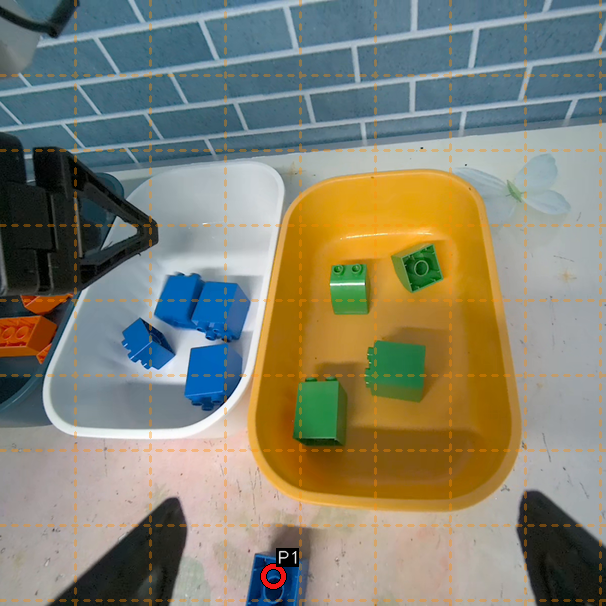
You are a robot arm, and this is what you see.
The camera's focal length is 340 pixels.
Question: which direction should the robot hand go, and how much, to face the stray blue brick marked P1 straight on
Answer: 0.045 metres left, then 0.148 metres down

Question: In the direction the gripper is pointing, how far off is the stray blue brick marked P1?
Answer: About 0.063 metres

